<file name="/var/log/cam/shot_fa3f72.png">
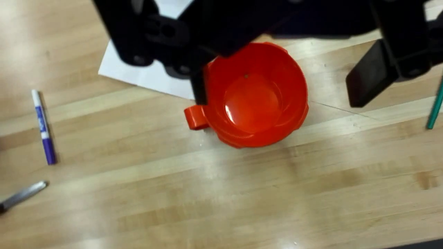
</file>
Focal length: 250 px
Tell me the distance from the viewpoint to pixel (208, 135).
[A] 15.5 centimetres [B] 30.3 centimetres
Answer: B
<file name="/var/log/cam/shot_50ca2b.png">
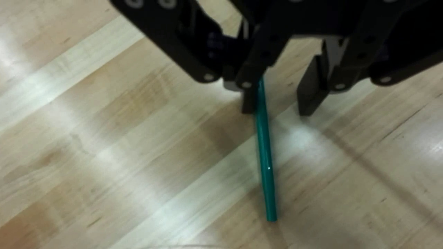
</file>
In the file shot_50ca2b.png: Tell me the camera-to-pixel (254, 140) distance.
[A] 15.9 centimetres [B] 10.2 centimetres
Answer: A
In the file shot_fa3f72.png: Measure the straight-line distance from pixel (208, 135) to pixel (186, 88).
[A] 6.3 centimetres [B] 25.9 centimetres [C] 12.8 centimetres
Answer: A
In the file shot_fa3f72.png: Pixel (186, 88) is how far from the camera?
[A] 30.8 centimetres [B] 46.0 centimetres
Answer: A
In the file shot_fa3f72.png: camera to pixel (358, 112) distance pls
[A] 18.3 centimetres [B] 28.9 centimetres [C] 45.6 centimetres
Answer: B
